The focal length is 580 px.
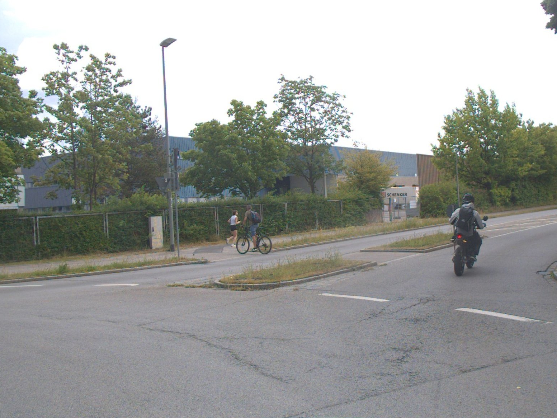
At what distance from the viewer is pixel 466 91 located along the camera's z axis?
5558 centimetres

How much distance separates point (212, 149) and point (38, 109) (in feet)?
30.9

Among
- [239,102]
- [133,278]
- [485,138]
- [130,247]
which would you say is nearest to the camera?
[133,278]

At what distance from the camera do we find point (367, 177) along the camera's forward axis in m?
40.6

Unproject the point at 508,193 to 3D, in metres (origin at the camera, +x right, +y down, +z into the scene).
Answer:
(23.44, -1.46, 58.18)

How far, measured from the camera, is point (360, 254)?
19.2 m

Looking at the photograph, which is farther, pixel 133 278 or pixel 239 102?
pixel 239 102

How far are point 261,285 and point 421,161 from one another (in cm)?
5836

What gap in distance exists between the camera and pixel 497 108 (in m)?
55.2

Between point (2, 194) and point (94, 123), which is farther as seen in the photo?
point (94, 123)

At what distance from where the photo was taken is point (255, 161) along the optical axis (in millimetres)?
32715

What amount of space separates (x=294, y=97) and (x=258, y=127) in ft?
15.4

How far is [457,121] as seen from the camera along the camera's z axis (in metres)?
53.3

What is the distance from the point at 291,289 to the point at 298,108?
2668 cm

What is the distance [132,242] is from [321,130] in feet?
45.6

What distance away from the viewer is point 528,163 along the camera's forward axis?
58417mm

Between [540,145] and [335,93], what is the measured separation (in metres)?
35.1

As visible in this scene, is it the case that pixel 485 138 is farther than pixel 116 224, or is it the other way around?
pixel 485 138

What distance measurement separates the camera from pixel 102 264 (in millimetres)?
20482

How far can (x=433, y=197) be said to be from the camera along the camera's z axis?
153ft

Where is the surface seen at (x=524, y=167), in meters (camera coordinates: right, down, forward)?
(25.09, -4.02, 58.07)

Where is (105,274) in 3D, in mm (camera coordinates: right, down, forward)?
(-5314, 1924, 18062)

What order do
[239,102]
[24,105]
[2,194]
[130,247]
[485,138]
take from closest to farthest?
[2,194] < [24,105] < [130,247] < [239,102] < [485,138]
